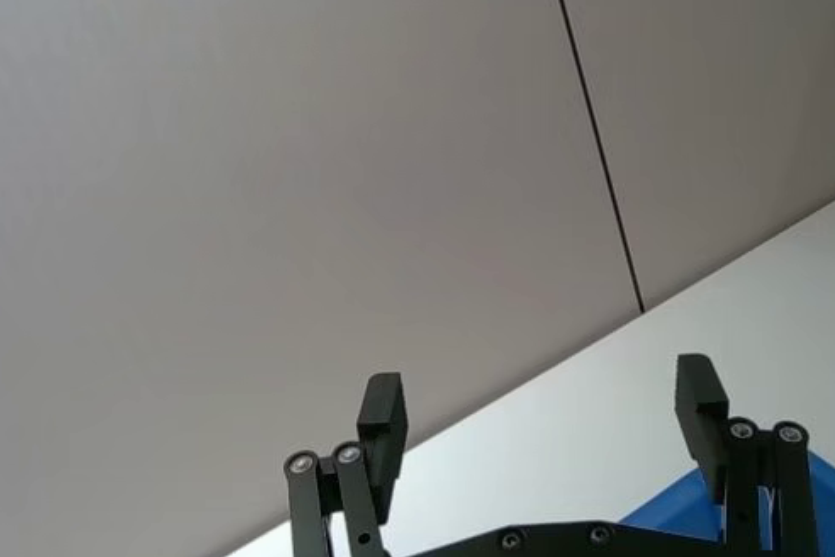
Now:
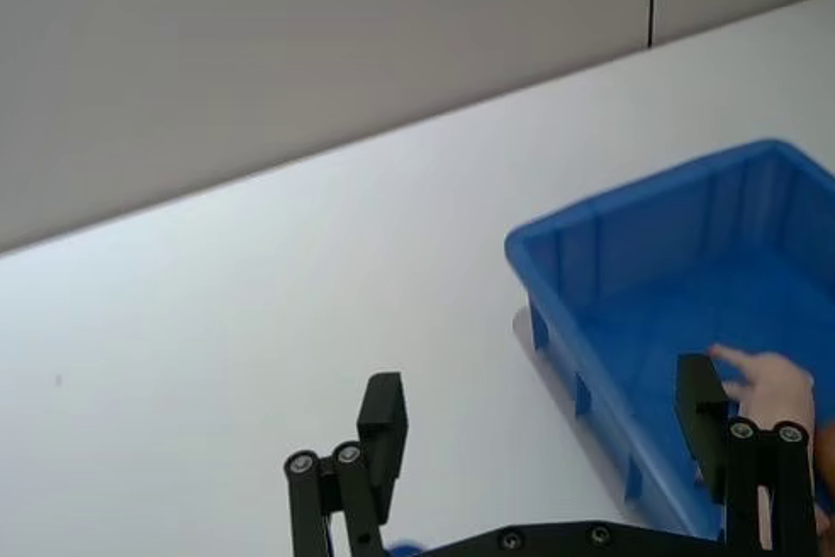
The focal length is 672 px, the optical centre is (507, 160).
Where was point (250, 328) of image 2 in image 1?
out of view
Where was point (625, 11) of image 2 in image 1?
[606, 279]
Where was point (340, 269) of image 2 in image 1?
out of view
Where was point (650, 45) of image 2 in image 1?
[643, 308]
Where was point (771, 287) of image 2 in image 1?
out of view
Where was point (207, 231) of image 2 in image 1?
out of view
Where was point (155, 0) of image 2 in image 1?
[123, 381]
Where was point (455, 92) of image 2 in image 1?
[447, 401]
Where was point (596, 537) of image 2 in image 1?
on the gripper
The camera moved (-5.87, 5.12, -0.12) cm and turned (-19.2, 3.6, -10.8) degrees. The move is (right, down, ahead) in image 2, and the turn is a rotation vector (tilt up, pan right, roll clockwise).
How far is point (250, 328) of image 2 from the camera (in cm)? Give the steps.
Same point in image 1: out of view, so can't triangulate
Depth by eye ≈ 39.7 cm
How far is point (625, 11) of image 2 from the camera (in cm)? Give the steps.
Same point in image 1: (606, 279)
Lens distortion: small
Corrected for the turn = (606, 279) rotated by (19.2, -3.6, 10.8) degrees = (560, 65)
Parallax in x = 560 − 625 = -65 px
Pixels from centre = 560 − 507 = 53 px
Depth = (focal length × move right − pixels from centre × move ahead) ÷ parallax = (672 × (-5.87) − 53 × (-0.12)) ÷ (-65) = (-3944.64 − (-6.36)) ÷ (-65) = -3938.28 ÷ (-65) = 60.6 cm
